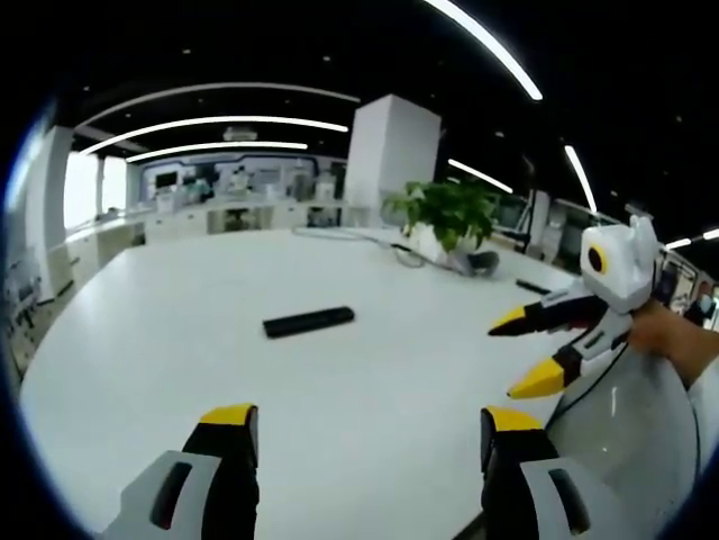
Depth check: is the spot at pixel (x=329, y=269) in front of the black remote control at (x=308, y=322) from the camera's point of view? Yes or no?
no
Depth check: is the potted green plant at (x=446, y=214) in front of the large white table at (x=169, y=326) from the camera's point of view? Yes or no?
no
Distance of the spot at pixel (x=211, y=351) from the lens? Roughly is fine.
27 cm
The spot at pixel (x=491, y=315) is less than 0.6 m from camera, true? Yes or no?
yes
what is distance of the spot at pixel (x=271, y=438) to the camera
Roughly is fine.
18 cm
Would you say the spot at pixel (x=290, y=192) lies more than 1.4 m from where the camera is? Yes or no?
yes
